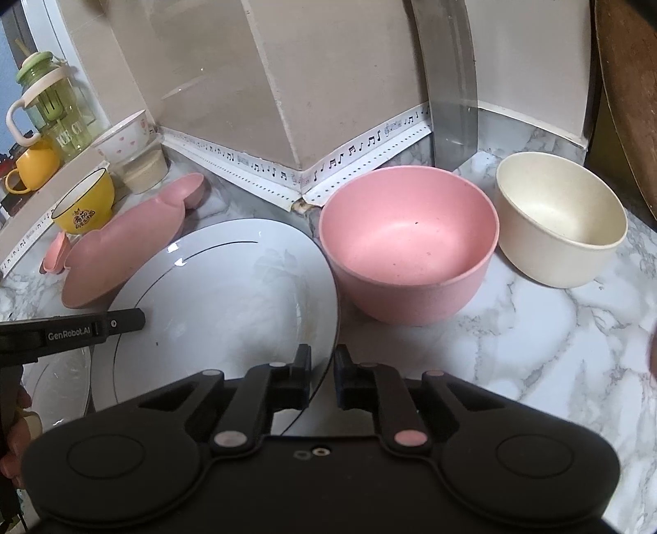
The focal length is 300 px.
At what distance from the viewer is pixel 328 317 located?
0.159 meters

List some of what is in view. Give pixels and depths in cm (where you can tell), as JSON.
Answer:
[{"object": "green bottle", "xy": [53, 107]}, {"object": "cream bowl", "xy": [559, 226], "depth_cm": 20.9}, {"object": "pink bowl", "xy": [407, 247], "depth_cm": 22.8}]

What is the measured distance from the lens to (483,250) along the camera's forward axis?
17.1 centimetres

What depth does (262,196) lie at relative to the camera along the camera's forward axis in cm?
23.0

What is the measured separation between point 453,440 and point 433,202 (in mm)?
192

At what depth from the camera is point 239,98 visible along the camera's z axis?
0.617ft

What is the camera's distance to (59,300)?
0.322m

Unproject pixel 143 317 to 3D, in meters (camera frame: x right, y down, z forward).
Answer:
(-0.144, 0.031, 0.216)

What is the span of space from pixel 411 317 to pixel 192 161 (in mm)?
322

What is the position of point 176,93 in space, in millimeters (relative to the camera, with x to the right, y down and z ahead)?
(-169, -216, 278)

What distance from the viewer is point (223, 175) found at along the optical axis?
10.84 inches

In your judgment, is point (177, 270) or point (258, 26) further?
point (177, 270)

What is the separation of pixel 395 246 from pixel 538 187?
5.63 inches

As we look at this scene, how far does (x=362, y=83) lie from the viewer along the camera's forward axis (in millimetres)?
192

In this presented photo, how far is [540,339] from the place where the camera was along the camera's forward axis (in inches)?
6.35

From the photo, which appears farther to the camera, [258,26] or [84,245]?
[84,245]

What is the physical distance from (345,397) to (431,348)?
0.343 feet

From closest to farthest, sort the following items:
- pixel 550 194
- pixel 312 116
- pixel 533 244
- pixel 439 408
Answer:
pixel 439 408 → pixel 533 244 → pixel 312 116 → pixel 550 194
